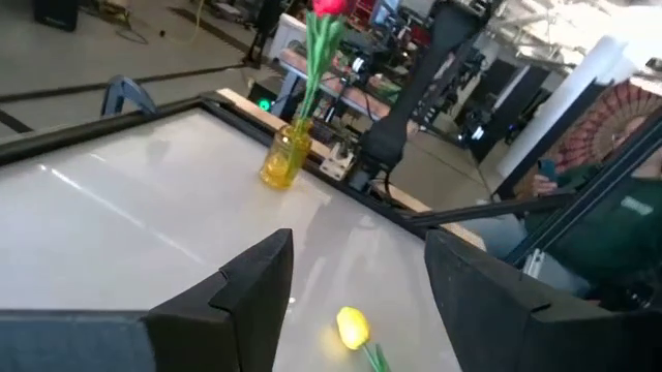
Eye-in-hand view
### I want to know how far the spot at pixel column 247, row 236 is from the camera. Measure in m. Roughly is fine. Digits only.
0.46

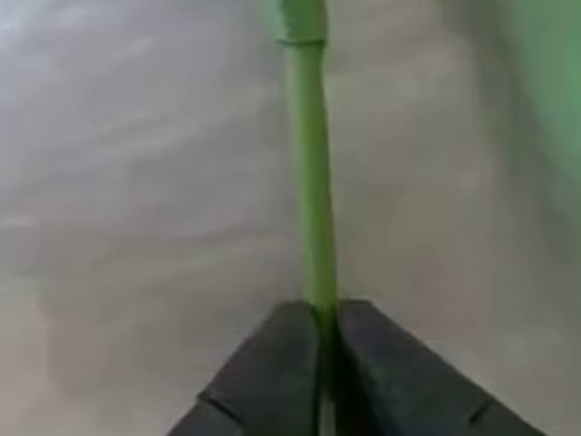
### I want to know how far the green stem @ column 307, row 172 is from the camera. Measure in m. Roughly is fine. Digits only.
0.10

